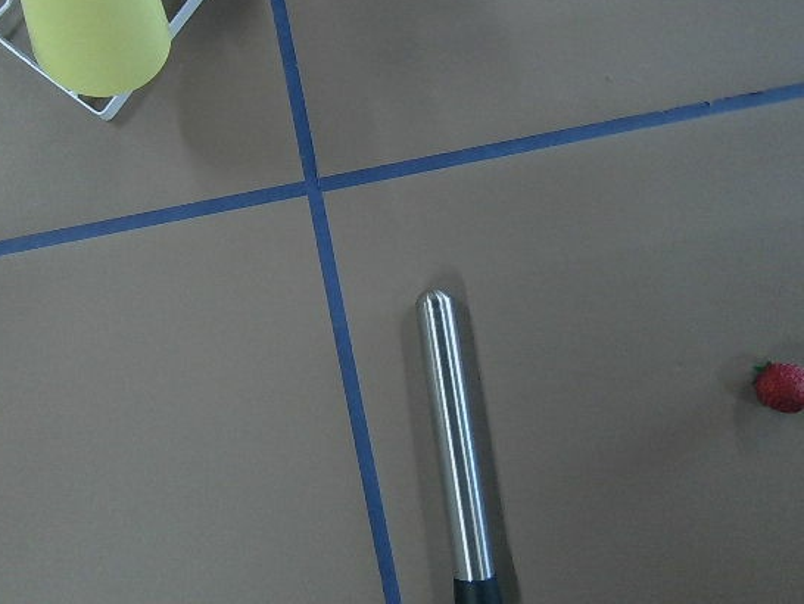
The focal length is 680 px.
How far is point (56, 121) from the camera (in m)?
0.464
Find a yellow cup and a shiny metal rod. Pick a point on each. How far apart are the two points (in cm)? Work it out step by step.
Yellow cup: at (94, 18), depth ~ 32.6 cm
Shiny metal rod: at (436, 308), depth ~ 42.5 cm
Offset across the image ~ 23.0 cm
Depth offset = 42.5 - 32.6 = 9.9 cm
Distance = sqrt(offset across the image**2 + depth offset**2) = sqrt(23.0**2 + 9.9**2) = 25.0 cm
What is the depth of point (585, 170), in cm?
44.6
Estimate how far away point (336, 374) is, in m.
0.440
